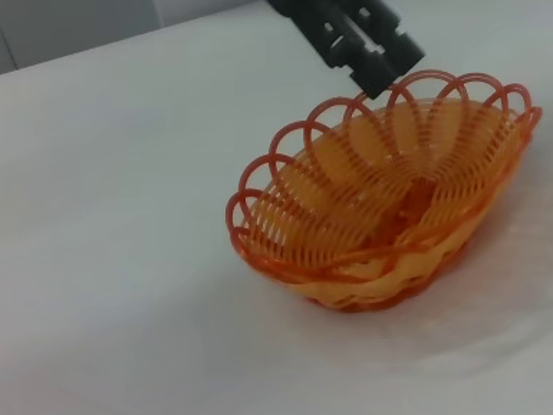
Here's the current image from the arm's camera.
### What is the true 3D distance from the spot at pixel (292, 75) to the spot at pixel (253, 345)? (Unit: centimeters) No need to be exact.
31 centimeters

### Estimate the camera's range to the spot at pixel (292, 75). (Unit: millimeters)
639 millimeters

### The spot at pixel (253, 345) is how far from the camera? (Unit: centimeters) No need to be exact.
37 centimeters

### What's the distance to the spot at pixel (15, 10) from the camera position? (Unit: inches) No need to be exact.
45 inches

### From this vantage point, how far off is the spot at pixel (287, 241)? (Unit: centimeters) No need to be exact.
41 centimeters

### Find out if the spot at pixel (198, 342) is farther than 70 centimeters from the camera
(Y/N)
N

